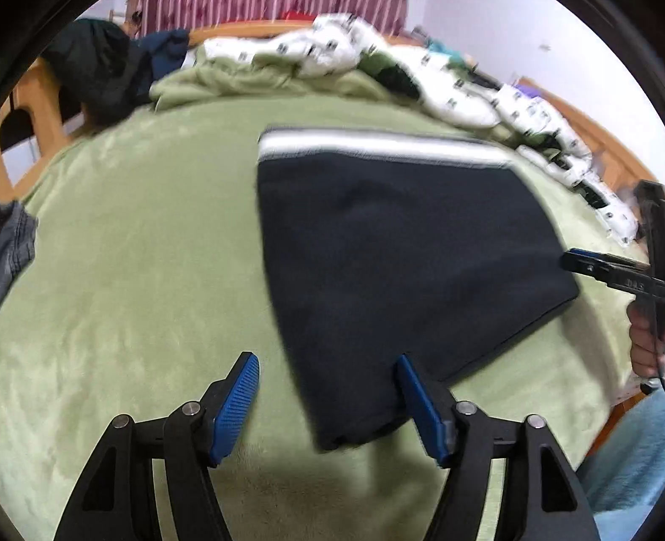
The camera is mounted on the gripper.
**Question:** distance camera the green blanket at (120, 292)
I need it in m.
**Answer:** About 0.15 m.

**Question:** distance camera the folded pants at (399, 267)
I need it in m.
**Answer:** About 0.16 m.

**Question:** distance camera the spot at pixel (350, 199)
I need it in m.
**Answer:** About 0.20 m.

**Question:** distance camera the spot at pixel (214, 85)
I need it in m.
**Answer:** About 0.51 m.

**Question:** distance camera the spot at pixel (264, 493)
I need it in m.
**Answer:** About 0.09 m.

